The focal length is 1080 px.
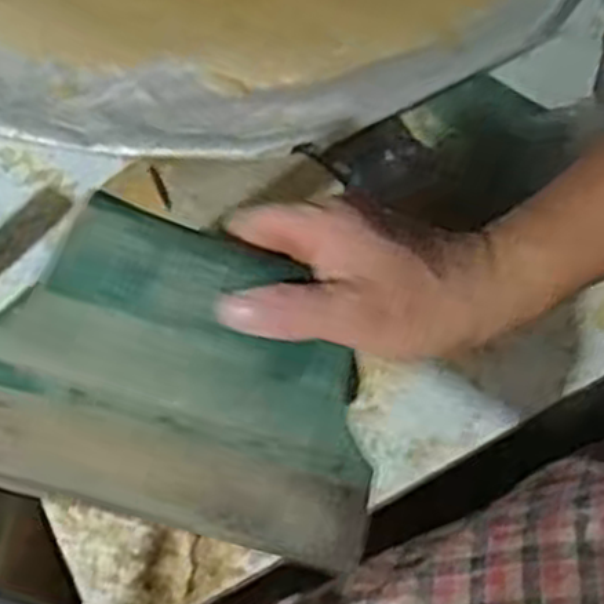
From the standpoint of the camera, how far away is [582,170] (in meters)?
0.454

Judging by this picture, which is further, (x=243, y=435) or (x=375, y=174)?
(x=375, y=174)

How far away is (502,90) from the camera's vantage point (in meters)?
0.762

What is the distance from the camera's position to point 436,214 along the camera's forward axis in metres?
0.753

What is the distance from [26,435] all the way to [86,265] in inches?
2.88

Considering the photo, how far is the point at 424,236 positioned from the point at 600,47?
16.28 inches

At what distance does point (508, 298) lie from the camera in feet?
1.478

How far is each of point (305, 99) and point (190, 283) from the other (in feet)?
1.099

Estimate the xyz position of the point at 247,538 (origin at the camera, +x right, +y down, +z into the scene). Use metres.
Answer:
(-0.023, 0.103, 0.483)

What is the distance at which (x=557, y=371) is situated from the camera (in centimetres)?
69.4

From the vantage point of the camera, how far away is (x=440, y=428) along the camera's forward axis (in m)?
0.694

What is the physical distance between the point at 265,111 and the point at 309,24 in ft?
0.282

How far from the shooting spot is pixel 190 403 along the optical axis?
0.463 meters

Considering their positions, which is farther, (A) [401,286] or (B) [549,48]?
(B) [549,48]

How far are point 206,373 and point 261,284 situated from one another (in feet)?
0.145

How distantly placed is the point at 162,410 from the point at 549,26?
0.472 metres

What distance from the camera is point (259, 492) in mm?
475

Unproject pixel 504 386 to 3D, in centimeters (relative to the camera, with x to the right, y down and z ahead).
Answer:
(13.1, 5.5, 69.6)

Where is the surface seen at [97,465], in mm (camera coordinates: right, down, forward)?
(-84, 67, 461)

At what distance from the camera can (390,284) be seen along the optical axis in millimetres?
441
